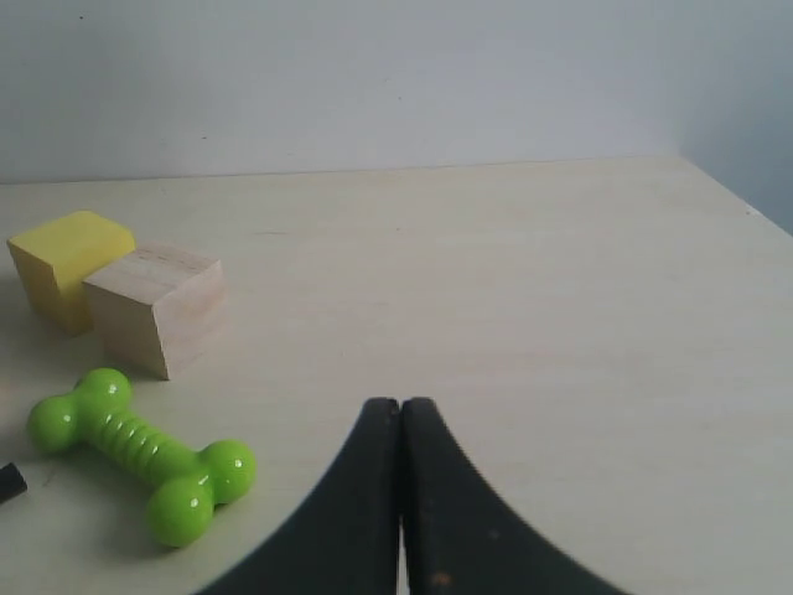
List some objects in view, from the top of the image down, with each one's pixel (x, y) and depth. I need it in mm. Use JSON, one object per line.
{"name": "yellow block", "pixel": [52, 259], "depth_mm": 412}
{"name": "wooden block", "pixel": [156, 308], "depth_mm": 367}
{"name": "green bone toy", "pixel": [188, 484], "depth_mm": 292}

